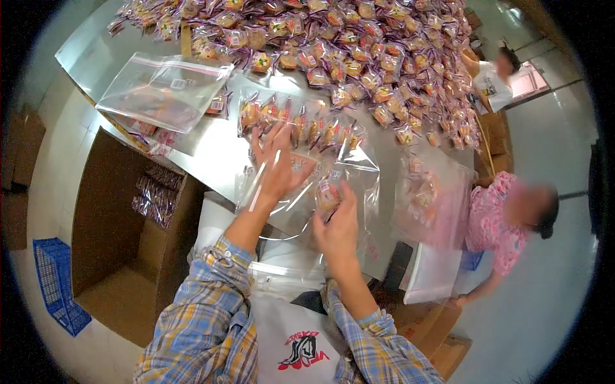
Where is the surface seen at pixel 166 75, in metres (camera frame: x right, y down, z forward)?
(-0.363, -0.304, 0.360)

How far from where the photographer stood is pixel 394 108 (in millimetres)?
581

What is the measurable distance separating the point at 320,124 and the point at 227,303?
0.416 metres

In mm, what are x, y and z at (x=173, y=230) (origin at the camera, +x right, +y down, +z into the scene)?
(-369, 113, 462)

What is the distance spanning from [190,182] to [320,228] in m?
0.364

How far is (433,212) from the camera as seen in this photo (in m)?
0.644

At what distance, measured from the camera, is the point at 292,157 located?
47.3 centimetres

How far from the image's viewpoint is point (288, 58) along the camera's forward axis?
1.515ft

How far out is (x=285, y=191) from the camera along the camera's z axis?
0.401 m

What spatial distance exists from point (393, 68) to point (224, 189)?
2.083 feet

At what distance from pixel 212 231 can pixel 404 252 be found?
1.937ft

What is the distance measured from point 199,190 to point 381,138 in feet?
1.882

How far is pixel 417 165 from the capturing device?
1.932 ft

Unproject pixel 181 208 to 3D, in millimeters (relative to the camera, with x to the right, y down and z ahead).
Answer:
(-330, 49, 458)

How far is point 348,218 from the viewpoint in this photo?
33.3cm

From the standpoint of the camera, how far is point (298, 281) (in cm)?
48.0

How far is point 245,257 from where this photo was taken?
0.338m
